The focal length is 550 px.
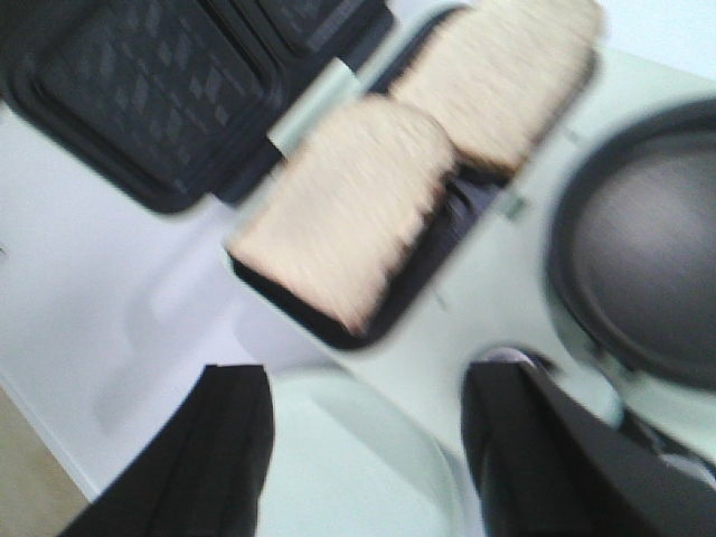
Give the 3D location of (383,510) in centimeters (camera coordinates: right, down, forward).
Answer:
(1.7, 15.1, 32.9)

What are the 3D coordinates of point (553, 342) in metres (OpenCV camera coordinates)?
(0.103, 0.045, 0.286)

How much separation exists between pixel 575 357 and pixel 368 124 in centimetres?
17.8

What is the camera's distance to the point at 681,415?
0.257 meters

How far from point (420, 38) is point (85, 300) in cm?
34.3

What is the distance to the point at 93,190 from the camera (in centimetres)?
52.0

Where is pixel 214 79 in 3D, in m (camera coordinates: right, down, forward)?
(-0.087, -0.109, 0.343)

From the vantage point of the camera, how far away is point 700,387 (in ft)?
0.829

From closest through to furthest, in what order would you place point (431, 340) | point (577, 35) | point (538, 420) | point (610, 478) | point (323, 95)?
1. point (610, 478)
2. point (538, 420)
3. point (431, 340)
4. point (577, 35)
5. point (323, 95)

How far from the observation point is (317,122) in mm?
396

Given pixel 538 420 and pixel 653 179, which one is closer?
pixel 538 420

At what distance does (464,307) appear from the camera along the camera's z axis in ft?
1.012

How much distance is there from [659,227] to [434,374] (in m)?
0.144

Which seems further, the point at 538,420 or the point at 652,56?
the point at 652,56

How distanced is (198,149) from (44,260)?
24.3cm

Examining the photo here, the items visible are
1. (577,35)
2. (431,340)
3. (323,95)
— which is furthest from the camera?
(323,95)

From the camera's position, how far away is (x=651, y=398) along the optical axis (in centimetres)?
26.3

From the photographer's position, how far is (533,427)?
9.1cm

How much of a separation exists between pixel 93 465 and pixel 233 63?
0.985ft

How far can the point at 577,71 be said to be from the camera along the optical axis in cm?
34.3

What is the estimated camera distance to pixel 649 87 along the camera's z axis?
1.068ft

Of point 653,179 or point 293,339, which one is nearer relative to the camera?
point 653,179
